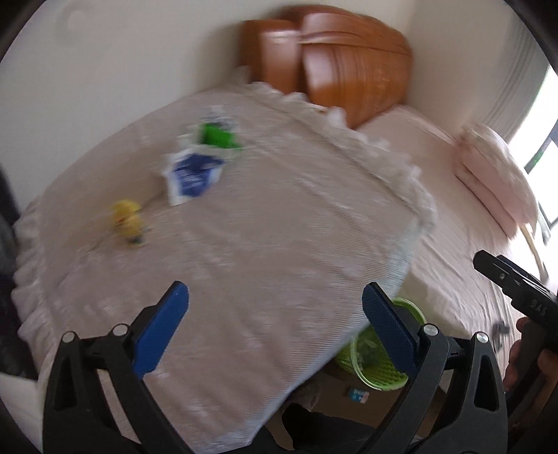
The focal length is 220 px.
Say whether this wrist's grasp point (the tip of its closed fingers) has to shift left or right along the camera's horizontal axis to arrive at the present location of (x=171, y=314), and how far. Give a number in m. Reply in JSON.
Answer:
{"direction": "left", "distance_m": 0.050}

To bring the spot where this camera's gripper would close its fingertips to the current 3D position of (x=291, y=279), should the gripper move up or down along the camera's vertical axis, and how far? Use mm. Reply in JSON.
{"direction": "down", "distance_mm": 23}

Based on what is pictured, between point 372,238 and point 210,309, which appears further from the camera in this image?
point 372,238

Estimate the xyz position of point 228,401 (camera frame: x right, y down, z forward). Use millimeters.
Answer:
(-47, 174, 160)

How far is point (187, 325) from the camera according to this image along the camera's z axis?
7.75 inches

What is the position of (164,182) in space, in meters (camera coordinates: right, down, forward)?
(-0.168, -0.069, 0.291)

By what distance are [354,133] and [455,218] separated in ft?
2.528

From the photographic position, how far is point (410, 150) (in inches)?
35.98

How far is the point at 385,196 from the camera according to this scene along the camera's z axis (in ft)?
1.015

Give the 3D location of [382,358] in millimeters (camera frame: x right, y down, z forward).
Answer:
(382, 468, 594)

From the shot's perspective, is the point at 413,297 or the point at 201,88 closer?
the point at 201,88

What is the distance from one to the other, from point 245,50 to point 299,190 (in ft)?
1.429

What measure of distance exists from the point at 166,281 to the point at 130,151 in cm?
28.3

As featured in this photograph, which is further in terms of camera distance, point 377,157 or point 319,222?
point 377,157

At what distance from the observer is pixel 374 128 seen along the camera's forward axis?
0.958 m

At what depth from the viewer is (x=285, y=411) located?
2.329 feet

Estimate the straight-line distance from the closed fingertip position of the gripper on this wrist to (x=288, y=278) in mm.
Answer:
107

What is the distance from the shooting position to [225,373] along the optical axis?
0.176 meters

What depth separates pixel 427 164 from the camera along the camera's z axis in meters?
0.883

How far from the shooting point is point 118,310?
0.191 metres

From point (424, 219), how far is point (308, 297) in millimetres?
249

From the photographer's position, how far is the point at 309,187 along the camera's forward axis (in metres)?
0.304

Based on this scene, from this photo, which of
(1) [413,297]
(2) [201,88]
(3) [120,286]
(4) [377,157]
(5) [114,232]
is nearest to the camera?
(3) [120,286]

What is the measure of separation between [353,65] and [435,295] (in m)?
0.876

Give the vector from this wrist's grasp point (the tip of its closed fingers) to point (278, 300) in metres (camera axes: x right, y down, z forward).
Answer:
(0.004, 0.043, 0.090)

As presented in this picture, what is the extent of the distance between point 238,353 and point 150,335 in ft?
0.477

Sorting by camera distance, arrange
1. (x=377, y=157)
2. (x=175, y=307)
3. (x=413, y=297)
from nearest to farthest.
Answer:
(x=175, y=307), (x=377, y=157), (x=413, y=297)
